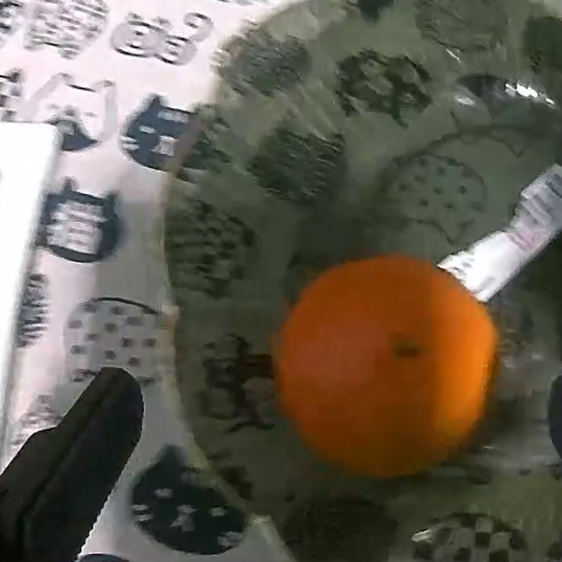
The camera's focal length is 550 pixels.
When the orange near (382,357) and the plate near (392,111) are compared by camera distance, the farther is the plate.
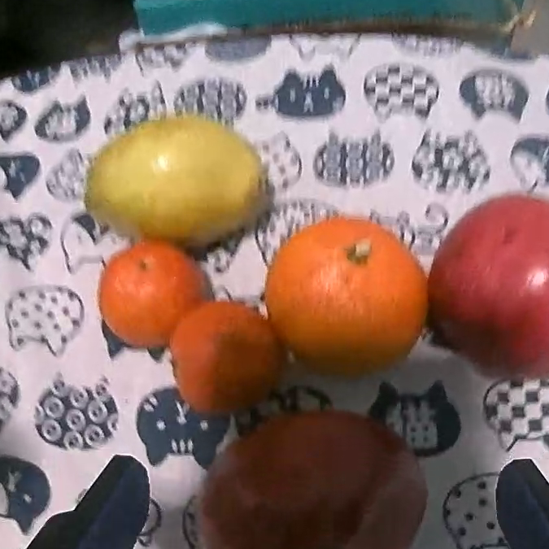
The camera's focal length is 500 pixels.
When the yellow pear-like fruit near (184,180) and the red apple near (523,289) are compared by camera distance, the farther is the yellow pear-like fruit.
